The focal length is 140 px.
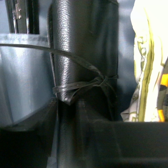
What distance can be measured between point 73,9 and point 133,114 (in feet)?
0.38

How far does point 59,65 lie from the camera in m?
0.12

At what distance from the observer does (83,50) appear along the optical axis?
0.13 m

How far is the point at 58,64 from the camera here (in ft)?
0.41

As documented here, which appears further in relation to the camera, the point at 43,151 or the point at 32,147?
the point at 43,151

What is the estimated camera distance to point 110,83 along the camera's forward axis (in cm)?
15.7

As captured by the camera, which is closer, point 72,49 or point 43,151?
point 43,151

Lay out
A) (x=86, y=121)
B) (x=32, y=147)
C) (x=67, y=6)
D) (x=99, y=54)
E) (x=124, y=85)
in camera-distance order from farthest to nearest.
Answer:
(x=124, y=85), (x=99, y=54), (x=67, y=6), (x=86, y=121), (x=32, y=147)

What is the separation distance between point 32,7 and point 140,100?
15.0 centimetres

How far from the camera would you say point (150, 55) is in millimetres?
125

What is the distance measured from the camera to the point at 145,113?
13.8 centimetres

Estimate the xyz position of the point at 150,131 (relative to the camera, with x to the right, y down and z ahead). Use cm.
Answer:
(1.6, 1.1, 3.4)

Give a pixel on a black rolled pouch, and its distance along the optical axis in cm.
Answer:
[82, 52], 12.6 cm

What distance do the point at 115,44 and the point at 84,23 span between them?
2.00 inches

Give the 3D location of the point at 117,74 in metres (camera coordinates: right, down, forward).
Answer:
(0.040, -0.012, 0.171)

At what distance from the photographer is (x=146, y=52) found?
0.409ft

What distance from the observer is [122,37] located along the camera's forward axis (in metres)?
0.17

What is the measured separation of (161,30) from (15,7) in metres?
0.15
